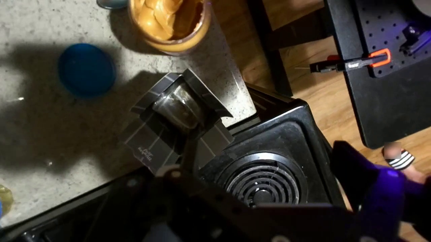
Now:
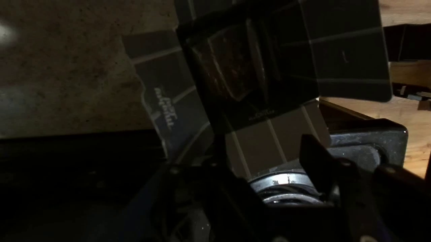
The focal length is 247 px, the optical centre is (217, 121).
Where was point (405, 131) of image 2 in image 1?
[306, 104]
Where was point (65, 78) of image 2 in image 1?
[99, 150]
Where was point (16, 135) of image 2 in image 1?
[85, 191]
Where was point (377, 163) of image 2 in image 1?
[300, 129]
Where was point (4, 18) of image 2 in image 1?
[58, 131]
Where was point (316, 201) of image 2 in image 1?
[269, 166]
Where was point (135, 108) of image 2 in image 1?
hidden
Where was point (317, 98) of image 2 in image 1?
[220, 118]
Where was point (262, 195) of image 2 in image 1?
[235, 174]
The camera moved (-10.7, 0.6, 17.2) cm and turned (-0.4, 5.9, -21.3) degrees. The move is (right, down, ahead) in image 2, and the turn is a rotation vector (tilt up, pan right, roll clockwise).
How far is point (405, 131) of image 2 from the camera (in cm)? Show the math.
Same point in image 1: (306, 104)
Lens distortion: small
Without the rotation = (306, 104) rotated by (0.4, -5.9, 21.3) degrees = (279, 131)
Parallax in x = 279 - 405 = -126 px
Pixels from centre = 279 - 217 = 62 px
Depth = (focal length * move right - pixels from centre * move ahead) / parallax = (247 * (-10.7) - 62 * 17.2) / (-126) = (-2642.9 - 1066.4) / (-126) = -3709.3 / (-126) = 29.4 cm
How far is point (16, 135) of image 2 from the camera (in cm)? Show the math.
Same point in image 1: (85, 191)
Lens distortion: small
Without the rotation = (85, 191) rotated by (0.4, -5.9, 21.3) degrees = (33, 133)
Parallax in x = 33 - 16 = 17 px
Pixels from centre = 33 - 217 = -184 px
Depth = (focal length * move right - pixels from centre * move ahead) / parallax = (247 * (-10.7) - (-184) * 17.2) / 17 = (-2642.9 - (-3164.8)) / 17 = 521.9 / 17 = 30.7 cm
